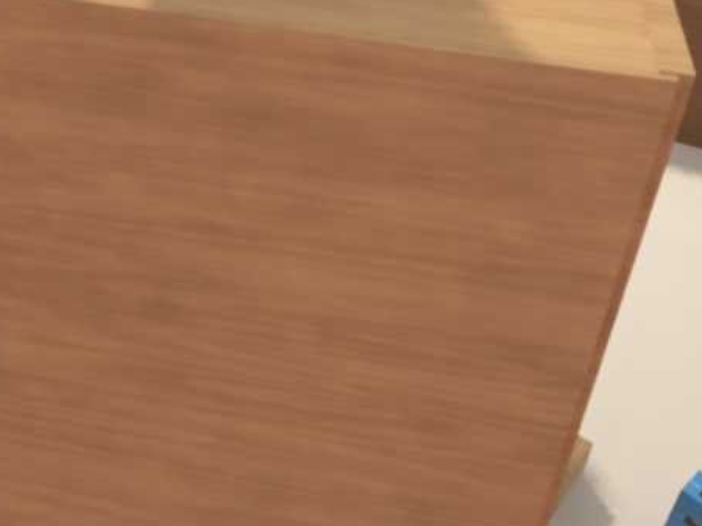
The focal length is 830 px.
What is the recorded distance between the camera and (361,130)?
0.22 m

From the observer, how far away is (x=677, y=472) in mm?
737

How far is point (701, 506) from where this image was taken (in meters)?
0.61

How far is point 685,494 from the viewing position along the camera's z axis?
621 mm

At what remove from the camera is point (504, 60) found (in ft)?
0.65

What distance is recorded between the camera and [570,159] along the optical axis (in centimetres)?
21.3

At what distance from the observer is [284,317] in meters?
0.27

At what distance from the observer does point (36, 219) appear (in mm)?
264

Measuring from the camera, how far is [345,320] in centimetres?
26.6
